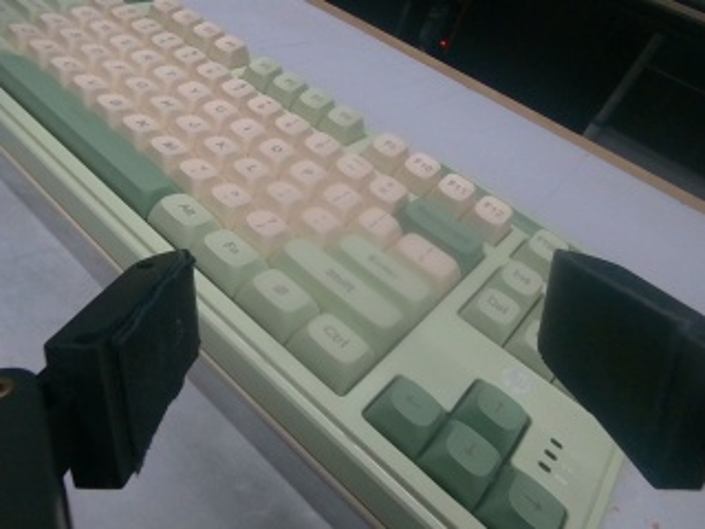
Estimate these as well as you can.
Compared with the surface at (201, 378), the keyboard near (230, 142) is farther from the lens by 5.0 centimeters.
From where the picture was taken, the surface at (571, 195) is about 33.6 centimeters away.
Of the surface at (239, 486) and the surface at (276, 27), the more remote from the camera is the surface at (276, 27).
